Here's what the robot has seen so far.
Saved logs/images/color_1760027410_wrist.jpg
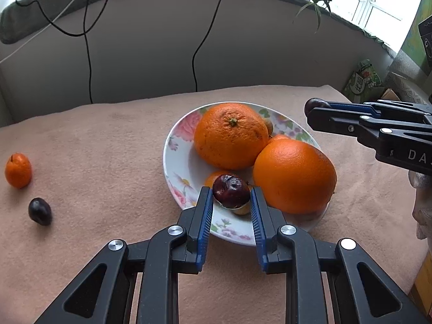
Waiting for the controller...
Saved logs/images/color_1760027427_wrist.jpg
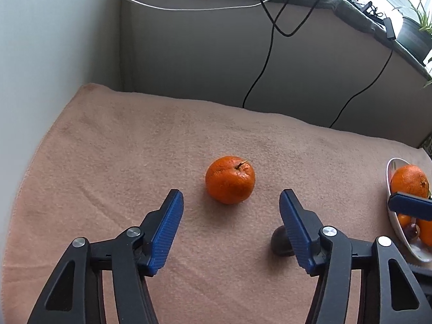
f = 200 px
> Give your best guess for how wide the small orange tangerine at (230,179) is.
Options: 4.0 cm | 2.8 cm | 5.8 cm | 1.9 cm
4.0 cm
